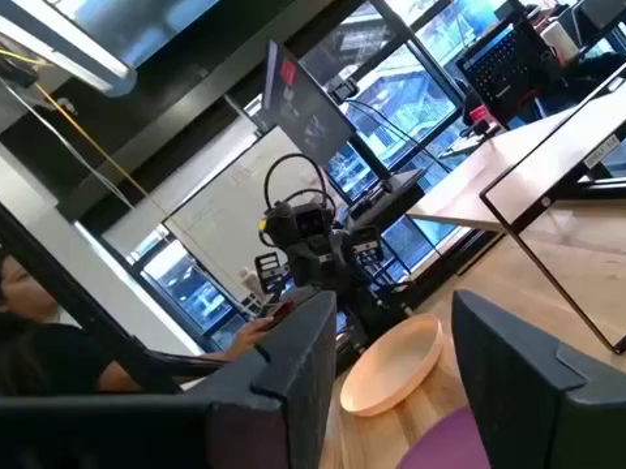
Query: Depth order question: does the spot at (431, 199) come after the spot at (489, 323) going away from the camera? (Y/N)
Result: Y
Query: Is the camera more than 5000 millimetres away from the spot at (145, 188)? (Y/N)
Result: N
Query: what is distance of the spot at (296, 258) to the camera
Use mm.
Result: 582
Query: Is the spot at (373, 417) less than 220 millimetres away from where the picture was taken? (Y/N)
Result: N
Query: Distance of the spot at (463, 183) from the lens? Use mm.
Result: 566
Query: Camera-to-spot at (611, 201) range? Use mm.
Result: 538
